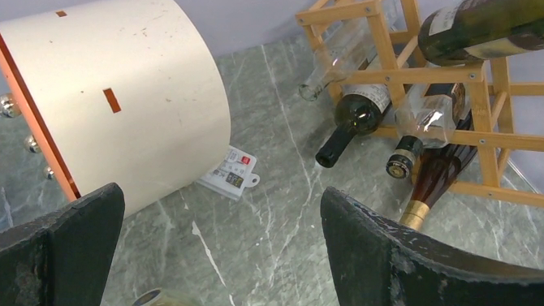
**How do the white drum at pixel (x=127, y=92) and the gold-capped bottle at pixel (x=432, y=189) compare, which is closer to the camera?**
The white drum

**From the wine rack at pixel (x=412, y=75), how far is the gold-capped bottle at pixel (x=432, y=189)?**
173 millimeters

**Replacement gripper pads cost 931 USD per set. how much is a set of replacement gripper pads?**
931 USD

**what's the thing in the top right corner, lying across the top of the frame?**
It's a dark glass bottle with a label.

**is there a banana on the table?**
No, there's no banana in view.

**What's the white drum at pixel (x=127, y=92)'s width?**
174 millimeters

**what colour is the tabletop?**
It's grey with pale veins.

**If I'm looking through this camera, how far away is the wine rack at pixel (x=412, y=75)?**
473 millimeters

